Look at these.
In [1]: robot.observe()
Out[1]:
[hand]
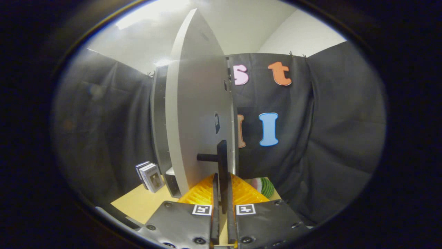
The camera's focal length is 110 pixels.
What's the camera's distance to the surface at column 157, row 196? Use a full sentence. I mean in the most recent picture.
Relative to the camera, the surface at column 157, row 196 sits at a depth of 207 mm.
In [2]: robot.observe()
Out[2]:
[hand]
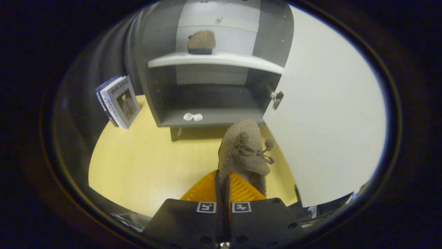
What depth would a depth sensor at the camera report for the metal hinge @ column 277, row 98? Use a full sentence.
The scene depth at the metal hinge @ column 277, row 98 is 293 mm.
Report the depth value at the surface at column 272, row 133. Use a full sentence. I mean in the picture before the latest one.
Along the camera's viewing axis, the surface at column 272, row 133 is 297 mm out.
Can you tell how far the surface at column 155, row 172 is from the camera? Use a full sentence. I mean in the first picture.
Relative to the camera, the surface at column 155, row 172 sits at a depth of 244 mm.
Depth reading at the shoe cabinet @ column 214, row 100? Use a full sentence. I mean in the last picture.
From the lens, the shoe cabinet @ column 214, row 100 is about 435 mm away.
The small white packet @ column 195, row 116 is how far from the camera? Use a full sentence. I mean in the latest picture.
Relative to the camera, the small white packet @ column 195, row 116 sits at a depth of 346 mm.
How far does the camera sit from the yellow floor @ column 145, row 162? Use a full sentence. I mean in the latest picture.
Looking through the camera, the yellow floor @ column 145, row 162 is about 322 mm away.
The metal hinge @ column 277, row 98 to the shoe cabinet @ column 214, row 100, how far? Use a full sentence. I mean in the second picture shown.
The 3D distance between the metal hinge @ column 277, row 98 and the shoe cabinet @ column 214, row 100 comes to 242 mm.
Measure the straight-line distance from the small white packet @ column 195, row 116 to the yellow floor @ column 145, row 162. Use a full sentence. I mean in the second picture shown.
A string stretched from the small white packet @ column 195, row 116 to the yellow floor @ column 145, row 162 would measure 273 mm.
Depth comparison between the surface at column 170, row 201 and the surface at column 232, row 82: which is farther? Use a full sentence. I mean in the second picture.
For the surface at column 170, row 201 versus the surface at column 232, row 82, the deeper object is the surface at column 232, row 82.
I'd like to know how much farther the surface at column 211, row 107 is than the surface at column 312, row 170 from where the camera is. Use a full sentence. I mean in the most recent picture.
From the camera, the surface at column 211, row 107 is more distant than the surface at column 312, row 170 by 217 mm.
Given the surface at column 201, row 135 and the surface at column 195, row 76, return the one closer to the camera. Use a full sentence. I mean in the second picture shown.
Comparing how far the surface at column 201, row 135 and the surface at column 195, row 76 are from the camera, the nearer is the surface at column 201, row 135.
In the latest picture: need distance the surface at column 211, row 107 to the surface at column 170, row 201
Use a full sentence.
From the surface at column 211, row 107 to the surface at column 170, row 201 it is 367 mm.
